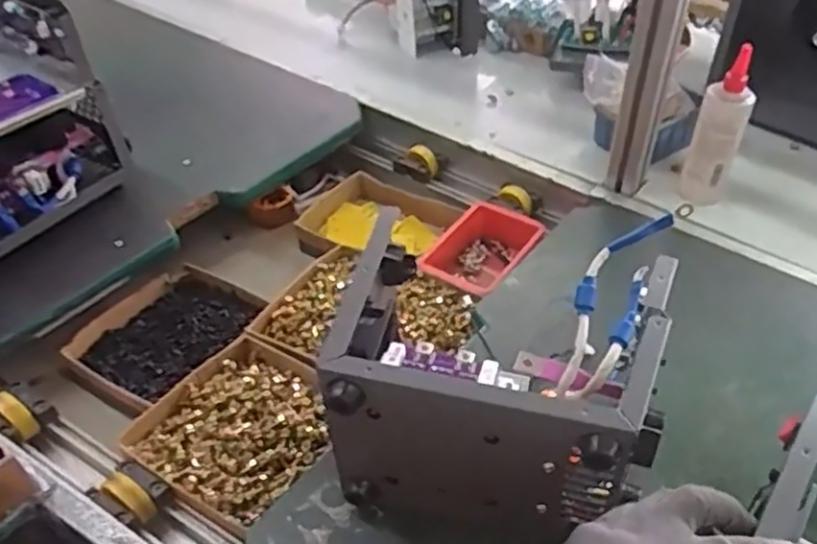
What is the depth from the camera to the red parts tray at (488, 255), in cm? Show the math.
Opposite edges: (447, 283), (518, 212)
True size across the view ≈ 12.1 cm
Size in pixels = sqrt((518 - 447)^2 + (283 - 212)^2) = 100 px
Focal length ≈ 720 px
Depth = focal length * true size / size in pixels = 720 * 12.1 / 100 = 87.1 cm
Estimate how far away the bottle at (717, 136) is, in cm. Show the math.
Opposite edges: (750, 43), (689, 206)
True size across the view ≈ 19.8 cm
Size in pixels = sqrt((750 - 689)^2 + (206 - 43)^2) = 174 px
Depth = focal length * true size / size in pixels = 720 * 19.8 / 174 = 81.9 cm
